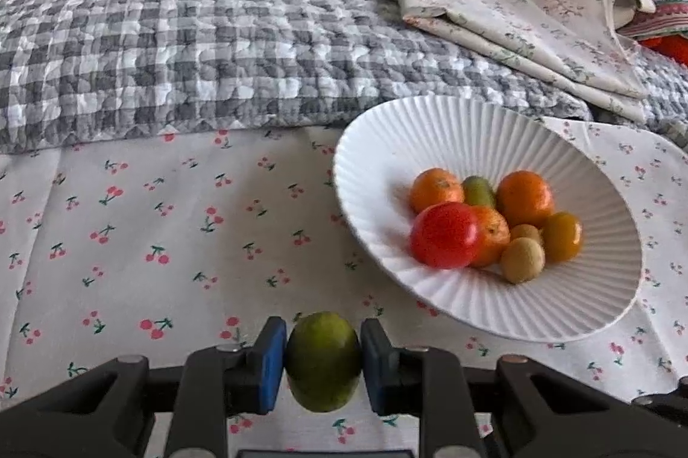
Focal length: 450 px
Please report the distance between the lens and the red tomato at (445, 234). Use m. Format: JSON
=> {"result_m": 0.225}
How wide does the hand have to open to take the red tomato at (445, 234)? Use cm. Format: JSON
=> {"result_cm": 3.7}
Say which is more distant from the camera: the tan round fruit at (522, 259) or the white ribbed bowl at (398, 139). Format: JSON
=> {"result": "white ribbed bowl"}
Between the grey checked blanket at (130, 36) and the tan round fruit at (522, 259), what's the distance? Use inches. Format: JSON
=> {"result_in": 12.8}
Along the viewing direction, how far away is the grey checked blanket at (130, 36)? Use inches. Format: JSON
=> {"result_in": 12.3}
